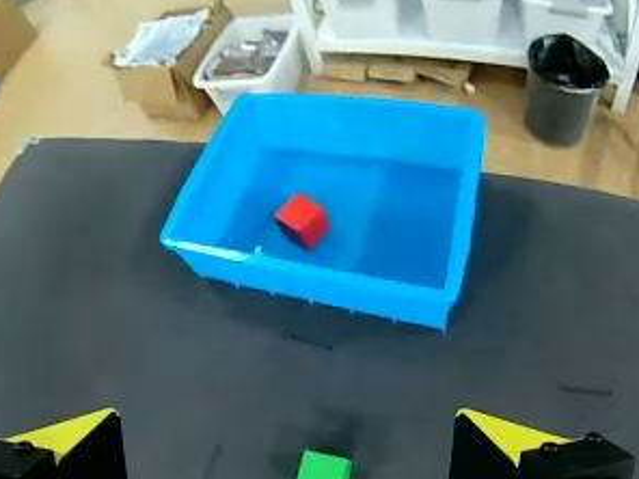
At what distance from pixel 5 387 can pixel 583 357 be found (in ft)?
1.76

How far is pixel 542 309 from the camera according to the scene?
12.46 inches

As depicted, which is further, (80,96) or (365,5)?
(80,96)

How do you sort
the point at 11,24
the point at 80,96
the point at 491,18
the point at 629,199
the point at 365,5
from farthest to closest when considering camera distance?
the point at 11,24 > the point at 80,96 > the point at 365,5 > the point at 491,18 > the point at 629,199

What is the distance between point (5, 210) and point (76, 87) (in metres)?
1.82

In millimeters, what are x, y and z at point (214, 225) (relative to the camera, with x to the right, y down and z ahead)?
(-92, -13, 398)

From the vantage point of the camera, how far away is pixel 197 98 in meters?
1.54

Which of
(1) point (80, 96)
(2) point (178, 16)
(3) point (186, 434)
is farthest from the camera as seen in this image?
(1) point (80, 96)

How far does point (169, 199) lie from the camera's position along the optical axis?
0.46 meters

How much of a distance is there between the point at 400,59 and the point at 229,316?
4.504 feet

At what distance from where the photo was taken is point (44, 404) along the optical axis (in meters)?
0.36

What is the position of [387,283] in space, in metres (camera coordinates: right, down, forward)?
(0.042, 0.027, 0.281)

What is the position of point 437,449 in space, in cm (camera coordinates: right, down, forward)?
(8.2, 14.4, 28.3)

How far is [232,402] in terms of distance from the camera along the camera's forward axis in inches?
13.03

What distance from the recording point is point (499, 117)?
133.2 centimetres

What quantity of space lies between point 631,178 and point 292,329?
1.25m

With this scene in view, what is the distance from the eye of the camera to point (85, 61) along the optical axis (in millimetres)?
2118

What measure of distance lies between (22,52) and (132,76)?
6.405ft

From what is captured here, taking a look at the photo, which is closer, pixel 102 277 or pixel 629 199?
pixel 629 199

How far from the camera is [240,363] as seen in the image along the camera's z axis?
1.138 feet

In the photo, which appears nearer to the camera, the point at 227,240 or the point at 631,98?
the point at 227,240

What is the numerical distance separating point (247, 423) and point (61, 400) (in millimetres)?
190

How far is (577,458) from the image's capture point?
0.07 meters
